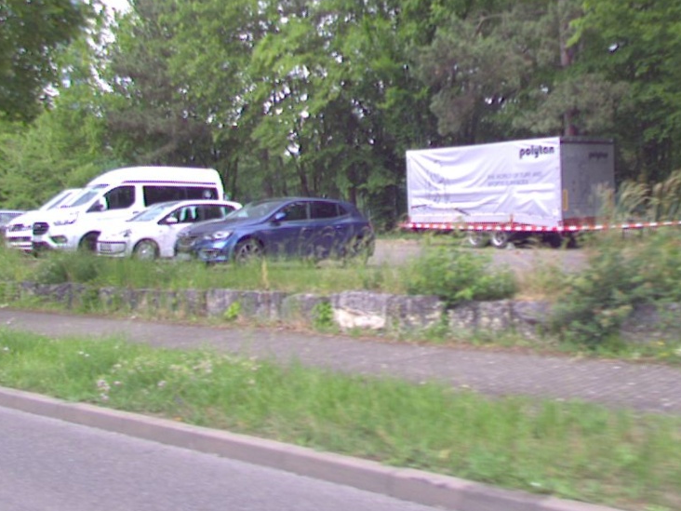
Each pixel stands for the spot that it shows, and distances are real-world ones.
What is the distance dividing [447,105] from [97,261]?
12862 millimetres

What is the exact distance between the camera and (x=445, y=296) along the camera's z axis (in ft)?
36.1

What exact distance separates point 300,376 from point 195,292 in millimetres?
7653

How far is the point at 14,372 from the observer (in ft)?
35.3

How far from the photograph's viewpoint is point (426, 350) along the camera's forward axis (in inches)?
411

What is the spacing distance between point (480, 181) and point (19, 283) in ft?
43.8

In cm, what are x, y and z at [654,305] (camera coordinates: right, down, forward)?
(312, 49, 906)

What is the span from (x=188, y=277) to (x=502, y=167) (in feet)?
41.9

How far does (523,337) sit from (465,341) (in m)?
0.67

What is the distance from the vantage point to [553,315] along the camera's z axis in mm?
9875

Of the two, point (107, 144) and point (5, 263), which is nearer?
point (5, 263)

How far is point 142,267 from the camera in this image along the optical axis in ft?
57.9

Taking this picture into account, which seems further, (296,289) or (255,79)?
(255,79)

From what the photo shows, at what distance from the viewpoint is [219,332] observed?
1361 cm

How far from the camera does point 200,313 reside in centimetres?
1482

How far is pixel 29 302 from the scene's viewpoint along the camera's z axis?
64.6ft

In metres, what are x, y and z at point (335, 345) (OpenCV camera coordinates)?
(-0.05, 1.06, 11.28)

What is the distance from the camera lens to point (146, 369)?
8.71 meters

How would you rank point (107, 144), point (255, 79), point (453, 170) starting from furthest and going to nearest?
point (107, 144) > point (255, 79) > point (453, 170)

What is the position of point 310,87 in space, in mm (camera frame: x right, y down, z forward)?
(-1146, -6445, 36717)

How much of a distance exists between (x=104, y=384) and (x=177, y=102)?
105 ft

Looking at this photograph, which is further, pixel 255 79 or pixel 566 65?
pixel 255 79

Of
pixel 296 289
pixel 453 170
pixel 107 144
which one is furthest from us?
pixel 107 144
